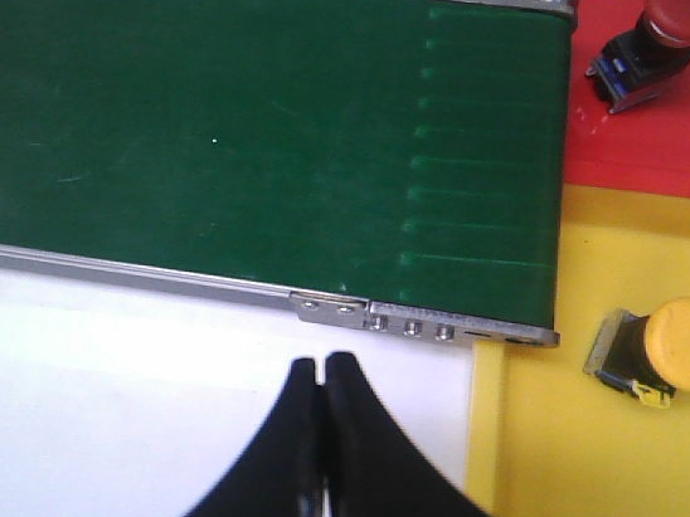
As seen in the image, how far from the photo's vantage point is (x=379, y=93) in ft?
0.933

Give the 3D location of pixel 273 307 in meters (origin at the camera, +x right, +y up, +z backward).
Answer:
(-0.037, -0.026, -0.322)

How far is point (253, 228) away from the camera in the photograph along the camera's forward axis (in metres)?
0.269

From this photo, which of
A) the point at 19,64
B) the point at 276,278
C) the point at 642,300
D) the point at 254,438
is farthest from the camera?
the point at 642,300

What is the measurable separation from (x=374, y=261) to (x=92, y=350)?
165 mm

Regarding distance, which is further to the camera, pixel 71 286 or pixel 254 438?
pixel 71 286

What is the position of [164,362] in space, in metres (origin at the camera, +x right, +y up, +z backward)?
(-0.095, -0.055, -0.324)

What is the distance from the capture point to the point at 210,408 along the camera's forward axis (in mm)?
319

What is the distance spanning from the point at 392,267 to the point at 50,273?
19.4 centimetres

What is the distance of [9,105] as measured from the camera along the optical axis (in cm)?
28.1

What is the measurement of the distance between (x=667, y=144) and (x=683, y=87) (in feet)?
0.126

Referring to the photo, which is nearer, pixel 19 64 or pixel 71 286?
pixel 19 64

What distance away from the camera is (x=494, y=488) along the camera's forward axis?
288 millimetres

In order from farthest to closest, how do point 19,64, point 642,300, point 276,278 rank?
point 642,300
point 19,64
point 276,278

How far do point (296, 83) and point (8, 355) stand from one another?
20.8 cm

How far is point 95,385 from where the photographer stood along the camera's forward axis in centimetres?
32.2

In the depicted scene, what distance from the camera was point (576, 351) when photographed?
0.327m

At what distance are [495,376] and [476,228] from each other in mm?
74

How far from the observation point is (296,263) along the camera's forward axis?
0.266 meters

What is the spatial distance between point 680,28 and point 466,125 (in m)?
0.107

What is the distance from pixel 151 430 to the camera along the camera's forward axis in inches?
12.47

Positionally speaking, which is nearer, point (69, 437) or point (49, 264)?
point (49, 264)

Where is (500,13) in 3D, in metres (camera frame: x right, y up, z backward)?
(0.073, 0.116, -0.294)
